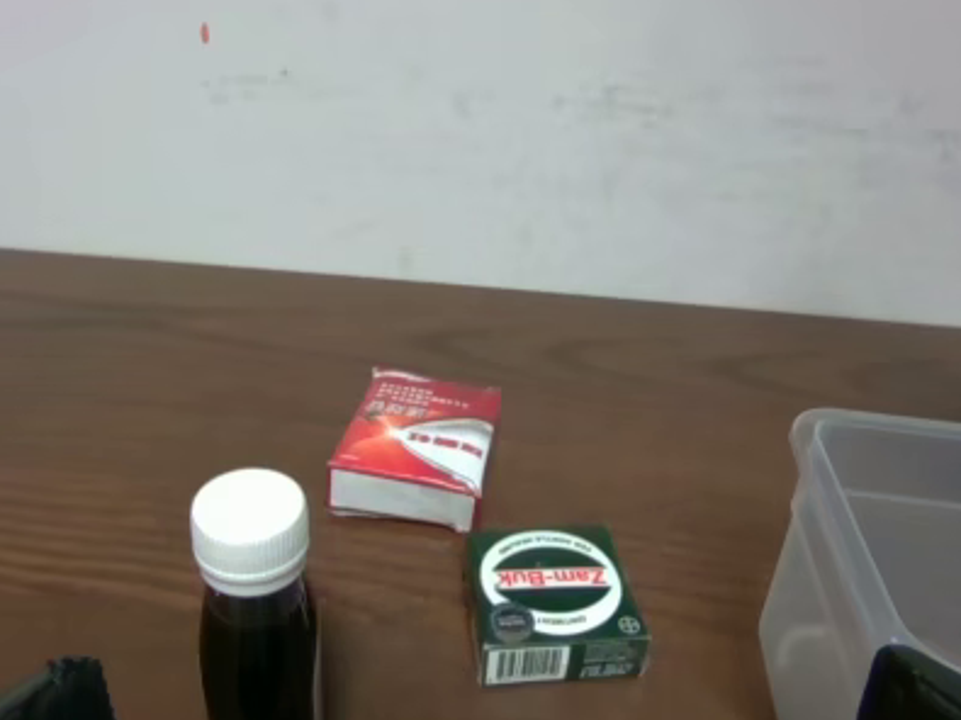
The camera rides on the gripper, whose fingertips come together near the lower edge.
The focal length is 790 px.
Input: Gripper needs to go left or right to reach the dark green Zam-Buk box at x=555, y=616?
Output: To center on the dark green Zam-Buk box at x=555, y=616, the arm must translate right.
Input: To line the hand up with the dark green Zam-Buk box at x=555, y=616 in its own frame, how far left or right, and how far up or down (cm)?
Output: To center the dark green Zam-Buk box at x=555, y=616 on the tool axis, the gripper moves 3.3 centimeters right and 12.6 centimeters down.
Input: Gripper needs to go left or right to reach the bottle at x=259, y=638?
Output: To center on the bottle at x=259, y=638, the arm must translate left.
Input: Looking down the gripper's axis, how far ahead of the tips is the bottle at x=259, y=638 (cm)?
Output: The remaining forward travel before the fingers are even with the bottle at x=259, y=638 is 8.9 centimeters.
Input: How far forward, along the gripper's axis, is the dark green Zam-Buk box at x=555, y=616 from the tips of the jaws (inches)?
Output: Along the gripper's pointing direction, the dark green Zam-Buk box at x=555, y=616 lies ahead of the fingertips by 6.3 inches.
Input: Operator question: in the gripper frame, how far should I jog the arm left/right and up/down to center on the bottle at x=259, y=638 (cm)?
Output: The alignment correction needed for the bottle at x=259, y=638 in the gripper frame is 5.4 centimeters left and 7.2 centimeters down.
